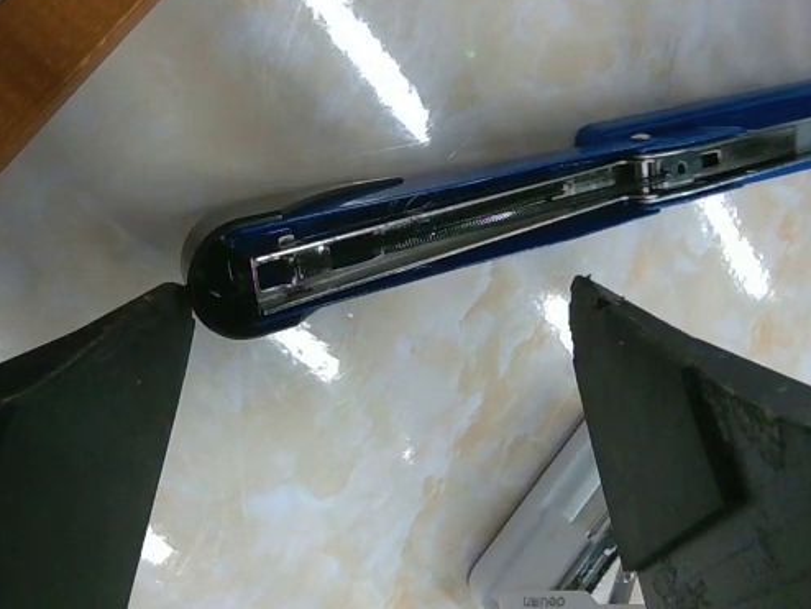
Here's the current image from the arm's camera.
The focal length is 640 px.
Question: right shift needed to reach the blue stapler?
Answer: nope

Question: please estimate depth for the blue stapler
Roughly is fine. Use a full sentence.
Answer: The range from the camera to the blue stapler is 6 inches.

